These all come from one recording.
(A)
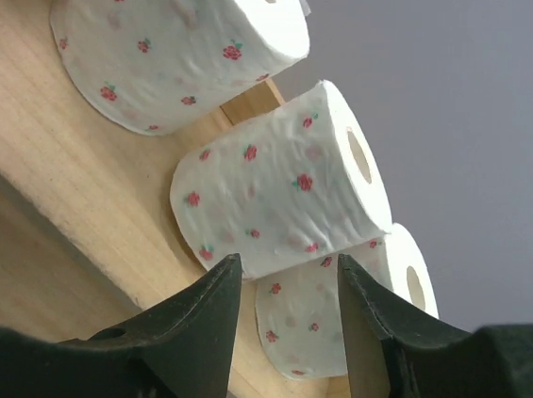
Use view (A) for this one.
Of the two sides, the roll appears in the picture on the left.
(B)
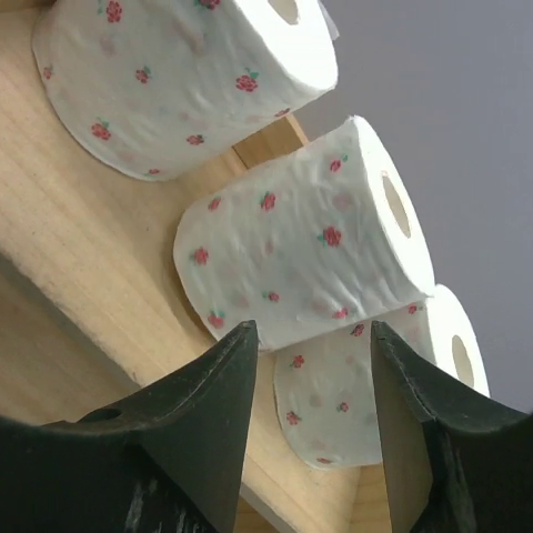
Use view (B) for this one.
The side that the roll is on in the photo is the left.
